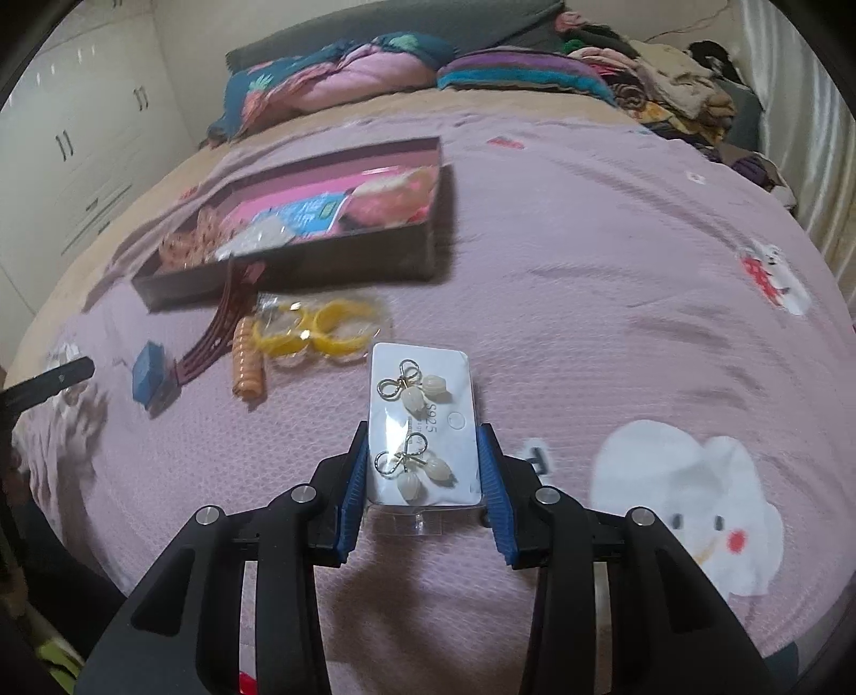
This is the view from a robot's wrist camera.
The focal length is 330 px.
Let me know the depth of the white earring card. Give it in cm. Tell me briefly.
Around 12 centimeters.

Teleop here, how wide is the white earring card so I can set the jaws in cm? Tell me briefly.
It's about 4 centimeters across.

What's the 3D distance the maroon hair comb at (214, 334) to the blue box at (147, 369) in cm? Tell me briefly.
Around 6 centimeters.

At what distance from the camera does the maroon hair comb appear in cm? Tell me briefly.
19 centimeters from the camera.

